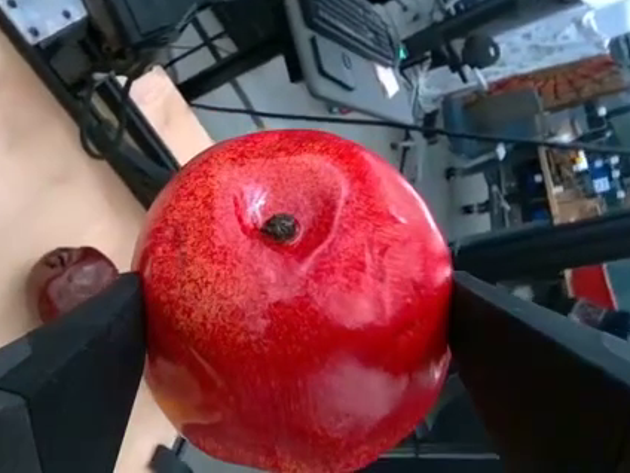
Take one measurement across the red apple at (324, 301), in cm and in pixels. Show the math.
Actual size ~ 6.0 cm
Endpoints: (146, 301), (449, 301)
Size in the image = 449 - 146 = 303 px
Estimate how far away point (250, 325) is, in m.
0.09
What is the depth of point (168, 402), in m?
0.10
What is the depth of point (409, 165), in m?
4.17
